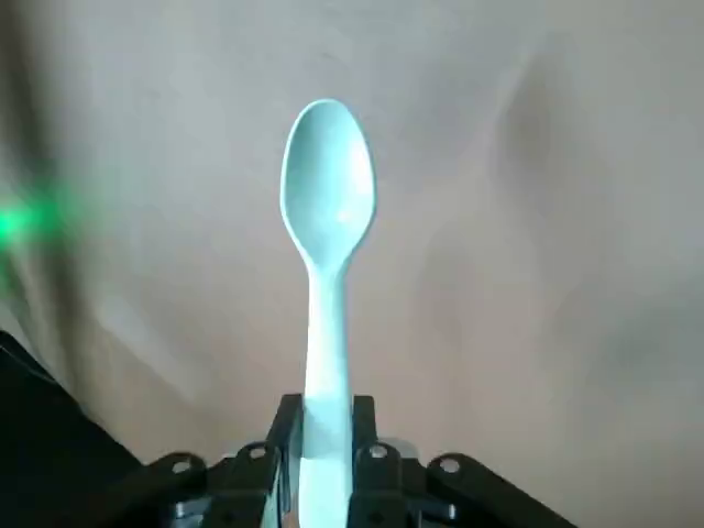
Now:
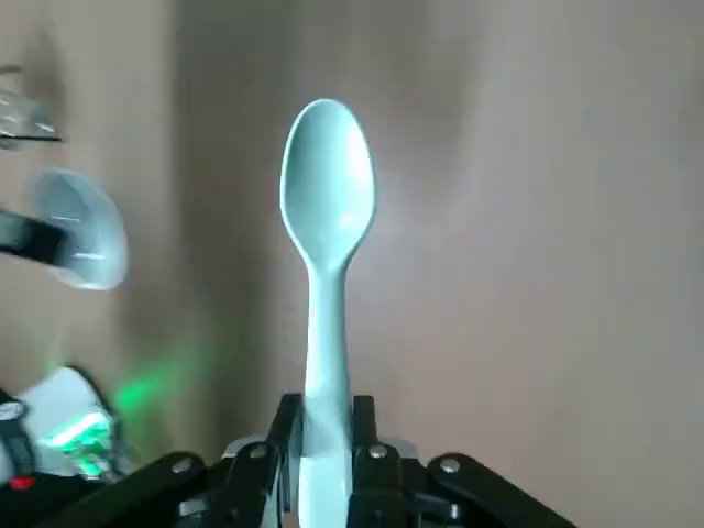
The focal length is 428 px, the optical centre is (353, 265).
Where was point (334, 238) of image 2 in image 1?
moved
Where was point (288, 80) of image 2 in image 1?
out of view
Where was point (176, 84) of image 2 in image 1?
out of view
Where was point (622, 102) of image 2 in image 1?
out of view
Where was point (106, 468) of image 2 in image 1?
out of view
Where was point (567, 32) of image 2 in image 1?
out of view
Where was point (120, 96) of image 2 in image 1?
out of view
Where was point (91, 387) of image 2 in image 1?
out of view
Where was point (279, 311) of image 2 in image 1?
[72, 127]
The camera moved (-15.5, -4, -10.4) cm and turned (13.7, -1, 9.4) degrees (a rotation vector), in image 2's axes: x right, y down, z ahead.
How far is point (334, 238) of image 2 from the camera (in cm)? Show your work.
Match in image 1: it moved, so can't triangulate
Depth ~ 14.7 cm
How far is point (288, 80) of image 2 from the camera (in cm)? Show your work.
Match in image 1: out of view, so can't triangulate
Depth ~ 37.6 cm
